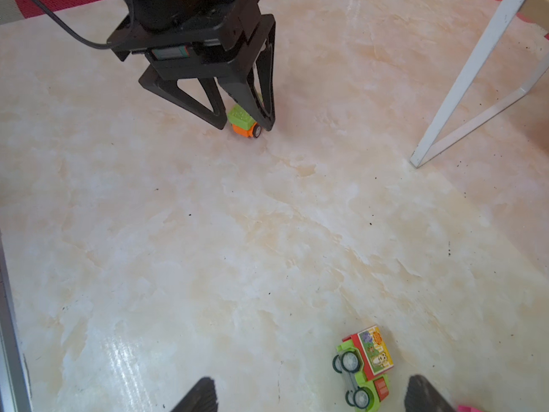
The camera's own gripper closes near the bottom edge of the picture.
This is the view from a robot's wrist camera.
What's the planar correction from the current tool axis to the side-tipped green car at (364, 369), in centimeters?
You'd move 4.0 centimeters to the right and 8.5 centimeters down.
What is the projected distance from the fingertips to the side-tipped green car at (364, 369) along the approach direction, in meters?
I'd say 0.075 meters.
